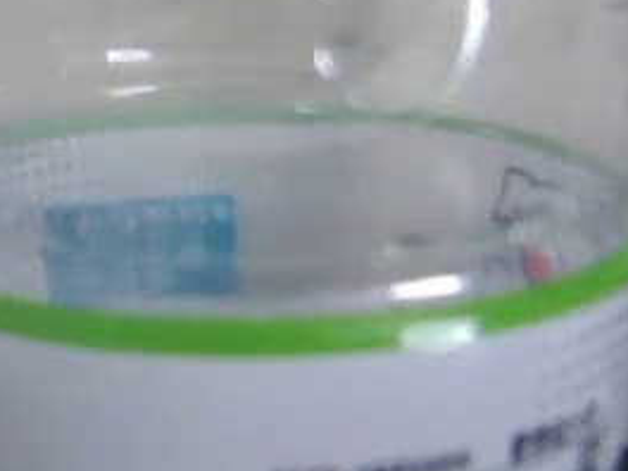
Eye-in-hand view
[request] In this picture, how far from the camera is the spot at pixel <41, 438>? Use a full sentence.
[reply] From where the picture was taken, the spot at pixel <41, 438> is about 71 mm away.
[request] By what amount is the spot at pixel <465, 91> deeper than the spot at pixel <17, 403>? Use a full sentence.
[reply] Along the viewing axis, the spot at pixel <465, 91> lies beyond the spot at pixel <17, 403> by 64 mm.
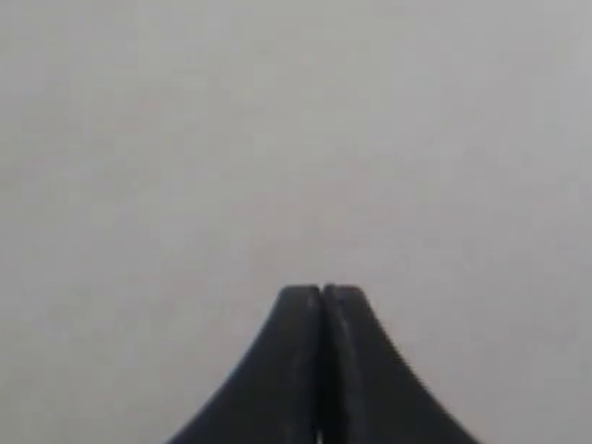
[request] In this picture, how far from the camera is the spot at pixel <173, 346>? Use a full sentence.
[reply] From where the picture was taken, the spot at pixel <173, 346> is about 264 mm away.
